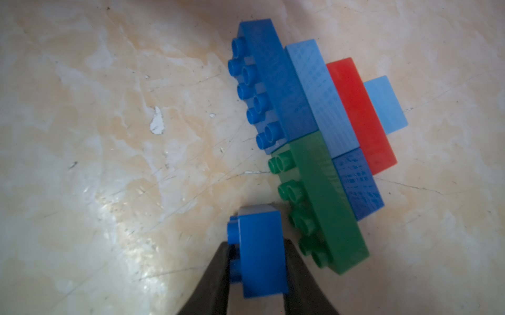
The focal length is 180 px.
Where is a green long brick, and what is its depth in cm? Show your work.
Location: (321, 214)
Edges: (289, 218), (346, 196)
Span in pixels = sqrt((346 - 289)^2 + (218 - 196)^2) = 61 px
Physical span ≈ 3.2 cm
Depth = focal length * physical span / span in pixels = 180 * 3.2 / 61 = 9.4 cm
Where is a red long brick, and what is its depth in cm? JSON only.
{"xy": [370, 135], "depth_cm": 10.3}
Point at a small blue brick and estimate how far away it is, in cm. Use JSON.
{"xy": [351, 165], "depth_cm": 9.5}
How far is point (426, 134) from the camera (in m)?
0.151
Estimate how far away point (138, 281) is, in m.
0.093
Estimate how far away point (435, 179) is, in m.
0.144
